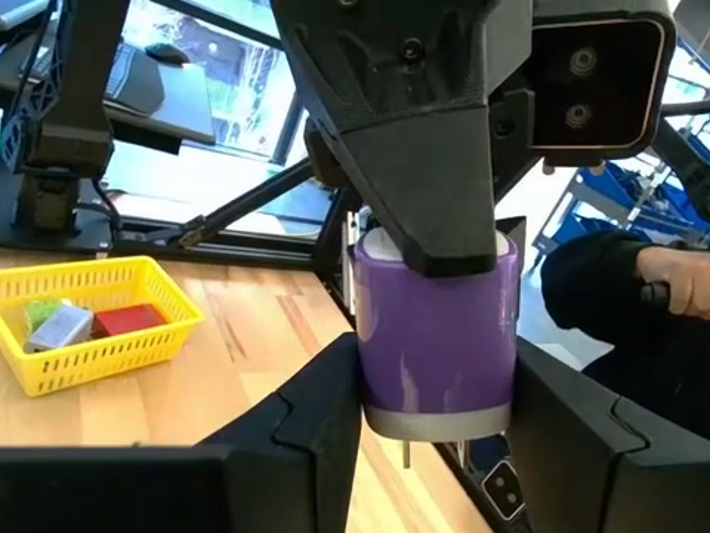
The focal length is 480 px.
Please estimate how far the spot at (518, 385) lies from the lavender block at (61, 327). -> Roughly 16.4 inches in a straight line.
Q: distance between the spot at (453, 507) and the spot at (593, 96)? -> Looks like 16.6 inches.
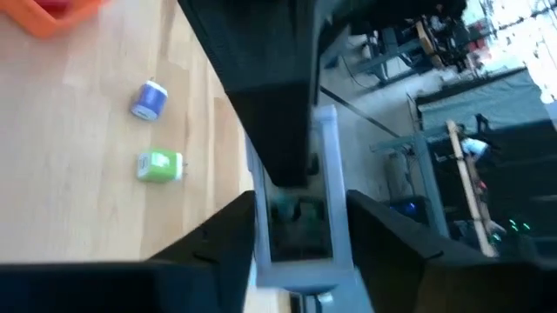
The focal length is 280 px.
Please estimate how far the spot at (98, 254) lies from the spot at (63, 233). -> Roughly 1.4 inches in a straight line.
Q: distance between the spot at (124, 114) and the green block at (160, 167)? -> Looks like 3.1 inches.
